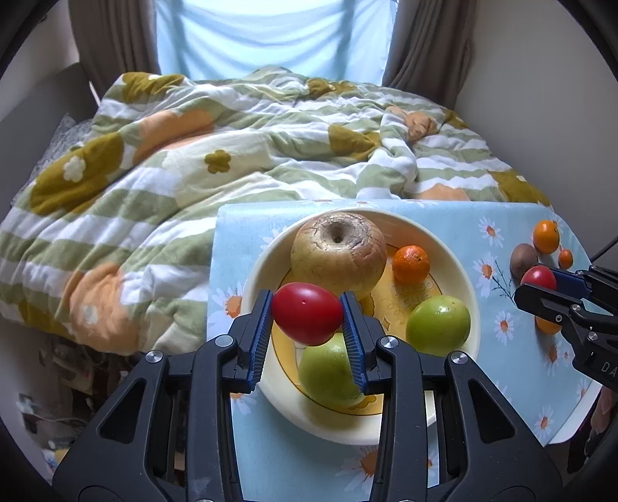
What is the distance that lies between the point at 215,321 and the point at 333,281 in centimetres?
10.9

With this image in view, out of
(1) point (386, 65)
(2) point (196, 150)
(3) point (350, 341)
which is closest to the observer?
(3) point (350, 341)

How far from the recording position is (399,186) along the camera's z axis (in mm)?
474

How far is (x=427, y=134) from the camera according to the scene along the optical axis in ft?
2.515

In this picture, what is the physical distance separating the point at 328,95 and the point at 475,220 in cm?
82.3

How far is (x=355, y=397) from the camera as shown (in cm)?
11.9

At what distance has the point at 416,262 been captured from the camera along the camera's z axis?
0.626ft

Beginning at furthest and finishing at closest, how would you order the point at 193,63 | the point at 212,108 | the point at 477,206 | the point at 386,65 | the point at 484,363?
the point at 386,65 → the point at 193,63 → the point at 212,108 → the point at 477,206 → the point at 484,363

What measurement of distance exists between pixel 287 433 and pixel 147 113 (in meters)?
0.865

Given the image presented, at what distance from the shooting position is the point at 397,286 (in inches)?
8.19

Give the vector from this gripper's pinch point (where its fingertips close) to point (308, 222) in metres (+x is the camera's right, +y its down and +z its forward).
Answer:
(0.001, -0.045, 0.051)

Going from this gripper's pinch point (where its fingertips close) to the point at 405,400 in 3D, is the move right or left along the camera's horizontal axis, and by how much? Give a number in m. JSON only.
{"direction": "right", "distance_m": 0.027}

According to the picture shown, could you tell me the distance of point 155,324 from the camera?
346mm

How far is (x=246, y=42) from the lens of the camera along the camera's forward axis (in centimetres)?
93.8

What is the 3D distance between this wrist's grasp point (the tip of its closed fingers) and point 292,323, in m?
0.031

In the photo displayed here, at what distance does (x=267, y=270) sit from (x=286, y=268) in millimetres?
23

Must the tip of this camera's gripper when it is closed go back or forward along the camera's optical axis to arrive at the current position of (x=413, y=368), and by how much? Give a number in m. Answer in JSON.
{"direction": "back", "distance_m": 0.069}

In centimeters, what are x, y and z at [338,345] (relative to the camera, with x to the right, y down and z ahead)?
(1.9, 6.7, 13.4)

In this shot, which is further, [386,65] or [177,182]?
[386,65]

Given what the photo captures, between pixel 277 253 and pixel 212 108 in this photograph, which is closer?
pixel 277 253

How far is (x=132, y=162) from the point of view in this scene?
1.629 feet

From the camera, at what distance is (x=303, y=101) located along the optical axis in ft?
2.789

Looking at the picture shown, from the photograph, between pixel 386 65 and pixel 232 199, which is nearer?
pixel 232 199

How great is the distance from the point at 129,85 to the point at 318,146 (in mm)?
741

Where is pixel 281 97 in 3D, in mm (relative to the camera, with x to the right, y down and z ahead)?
(-97, -524, 788)

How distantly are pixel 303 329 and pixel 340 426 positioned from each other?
0.095m

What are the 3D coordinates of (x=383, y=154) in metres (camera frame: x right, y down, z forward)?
(0.178, -0.192, 0.517)
